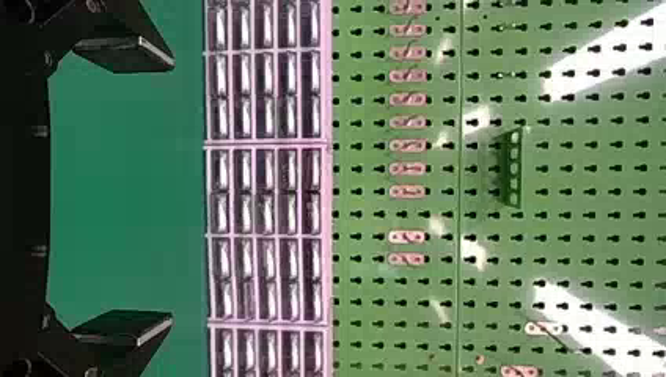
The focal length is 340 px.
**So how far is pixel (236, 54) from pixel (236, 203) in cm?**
26.7 centimetres

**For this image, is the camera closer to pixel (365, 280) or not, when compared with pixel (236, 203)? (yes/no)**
no

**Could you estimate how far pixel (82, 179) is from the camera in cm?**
35.7 centimetres

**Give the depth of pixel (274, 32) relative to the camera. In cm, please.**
59.5 centimetres

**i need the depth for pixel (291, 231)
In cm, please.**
60.9 centimetres

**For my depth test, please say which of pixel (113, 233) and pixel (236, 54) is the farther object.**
pixel (236, 54)

